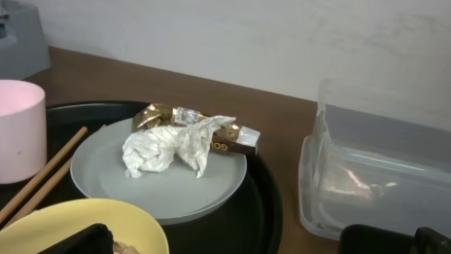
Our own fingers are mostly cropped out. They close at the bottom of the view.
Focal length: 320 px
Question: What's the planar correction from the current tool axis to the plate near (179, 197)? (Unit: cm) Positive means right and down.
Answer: [-8.6, 13.4]

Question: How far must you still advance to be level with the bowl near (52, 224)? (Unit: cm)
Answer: 11.0

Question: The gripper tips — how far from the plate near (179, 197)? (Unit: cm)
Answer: 25.4

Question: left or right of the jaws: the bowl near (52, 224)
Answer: left

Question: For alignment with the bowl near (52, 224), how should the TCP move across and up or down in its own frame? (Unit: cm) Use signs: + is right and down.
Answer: [-15.7, 9.3]

